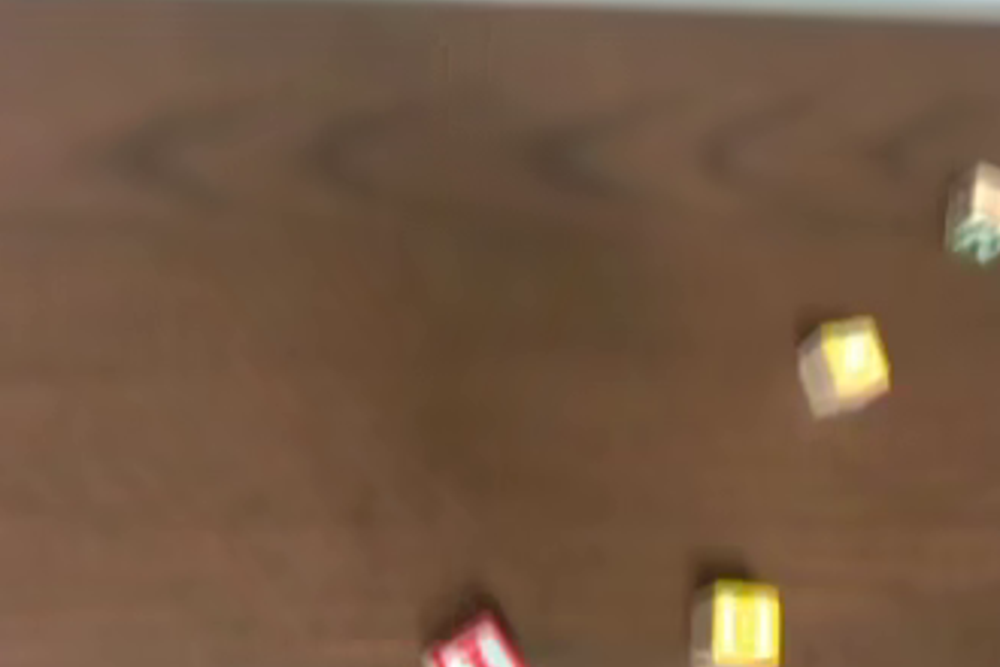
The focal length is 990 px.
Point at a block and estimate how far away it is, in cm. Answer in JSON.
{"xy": [843, 353], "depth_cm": 47.4}
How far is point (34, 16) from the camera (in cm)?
46.6
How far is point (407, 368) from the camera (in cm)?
45.2
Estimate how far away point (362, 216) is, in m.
0.471
